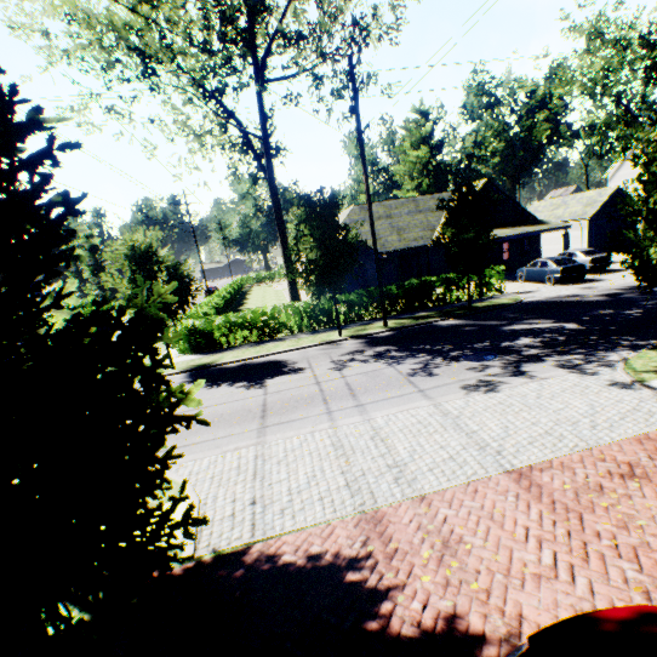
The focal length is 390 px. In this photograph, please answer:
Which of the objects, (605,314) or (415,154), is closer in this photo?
(605,314)

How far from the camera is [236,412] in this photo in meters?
11.8

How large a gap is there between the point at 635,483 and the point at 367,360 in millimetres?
9827

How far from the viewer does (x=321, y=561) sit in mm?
5308

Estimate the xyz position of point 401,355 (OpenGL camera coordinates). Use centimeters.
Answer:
(282, -106, -1468)

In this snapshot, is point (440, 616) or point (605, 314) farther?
point (605, 314)

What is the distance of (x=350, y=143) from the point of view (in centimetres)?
7791

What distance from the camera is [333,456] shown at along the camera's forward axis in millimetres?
8184

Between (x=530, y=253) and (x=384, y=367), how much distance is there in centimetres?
2722

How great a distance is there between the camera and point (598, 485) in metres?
5.72

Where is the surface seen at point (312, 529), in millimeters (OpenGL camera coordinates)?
(-263, -3281, -6205)

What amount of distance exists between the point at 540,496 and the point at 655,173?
9.15 metres

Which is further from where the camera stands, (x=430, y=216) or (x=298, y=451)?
(x=430, y=216)

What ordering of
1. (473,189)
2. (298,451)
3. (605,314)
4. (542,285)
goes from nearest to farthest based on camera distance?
(298,451), (605,314), (473,189), (542,285)

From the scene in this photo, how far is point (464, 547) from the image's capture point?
16.3 ft

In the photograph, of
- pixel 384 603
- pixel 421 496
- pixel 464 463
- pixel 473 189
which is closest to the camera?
pixel 384 603

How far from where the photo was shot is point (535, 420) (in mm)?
8202

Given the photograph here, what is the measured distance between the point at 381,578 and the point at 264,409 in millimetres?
7471

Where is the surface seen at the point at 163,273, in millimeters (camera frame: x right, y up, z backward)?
(-7314, 2407, -17717)

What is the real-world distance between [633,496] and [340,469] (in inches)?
190

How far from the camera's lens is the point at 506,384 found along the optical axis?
33.9 ft

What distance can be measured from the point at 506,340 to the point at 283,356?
940 centimetres

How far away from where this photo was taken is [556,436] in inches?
294
